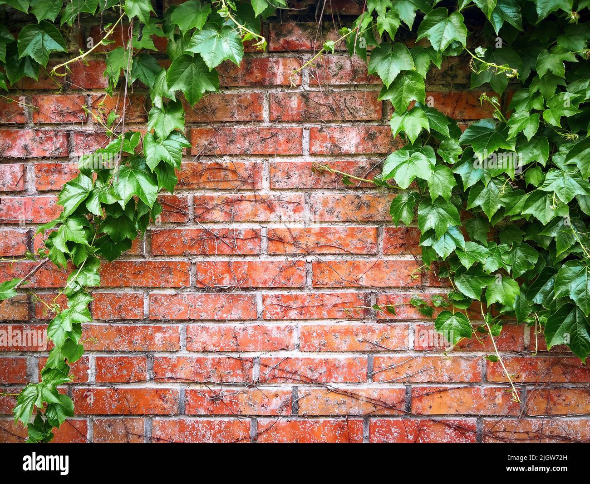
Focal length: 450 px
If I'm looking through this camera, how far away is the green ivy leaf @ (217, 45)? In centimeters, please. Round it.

78 cm

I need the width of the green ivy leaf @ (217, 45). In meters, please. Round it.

0.09 m

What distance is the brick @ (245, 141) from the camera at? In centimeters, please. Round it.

88 cm

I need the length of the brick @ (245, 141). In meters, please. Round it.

0.21 m

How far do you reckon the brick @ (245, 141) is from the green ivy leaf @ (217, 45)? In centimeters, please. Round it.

18 cm

